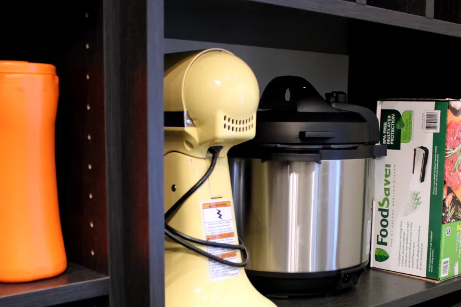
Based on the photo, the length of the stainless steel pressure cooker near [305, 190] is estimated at 11.6 in.
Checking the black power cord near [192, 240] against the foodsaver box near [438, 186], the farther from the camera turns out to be the foodsaver box.
